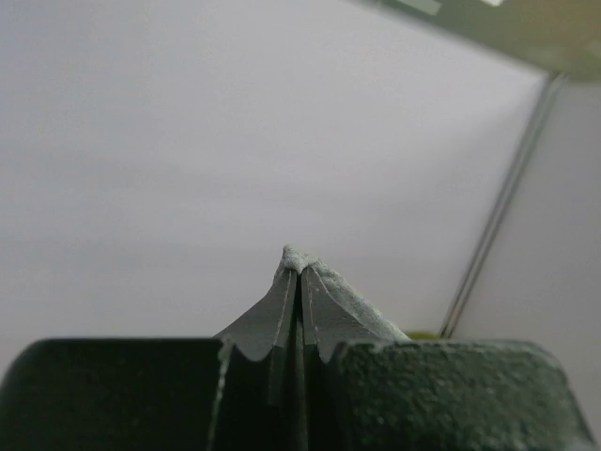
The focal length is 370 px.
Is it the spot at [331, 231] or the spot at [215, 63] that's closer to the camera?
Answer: the spot at [215, 63]
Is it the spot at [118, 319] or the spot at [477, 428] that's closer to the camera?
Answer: the spot at [477, 428]
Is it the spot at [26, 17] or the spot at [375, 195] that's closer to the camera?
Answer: the spot at [26, 17]
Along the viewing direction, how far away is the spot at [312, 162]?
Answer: 75.4 cm
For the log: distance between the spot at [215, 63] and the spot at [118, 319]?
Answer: 56.3 cm
